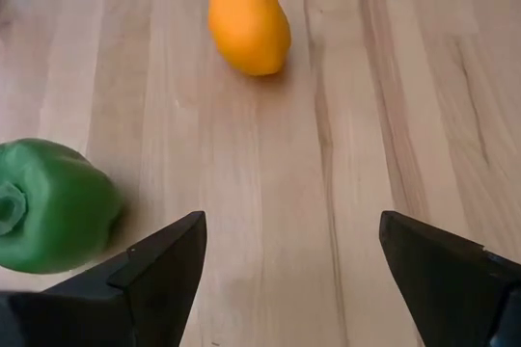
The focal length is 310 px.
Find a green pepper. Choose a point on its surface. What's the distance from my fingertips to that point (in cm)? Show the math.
Where the fingertips would meet: pixel (293, 231), depth ≈ 11.0 cm
Green pepper: pixel (38, 203), depth ≈ 16.1 cm
Forward = object depth − fingertip depth = 16.1 − 11.0 = 5.1 cm
Right of the fingertips ≈ -12.8 cm
Down from the fingertips ≈ -0.5 cm
Distance = √(forward² + right² + down²) = √(5.1² + (-12.8)² + (-0.5)²) = 13.8 cm
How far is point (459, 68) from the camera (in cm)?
24.5
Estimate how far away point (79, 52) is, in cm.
28.1
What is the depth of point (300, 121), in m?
0.243
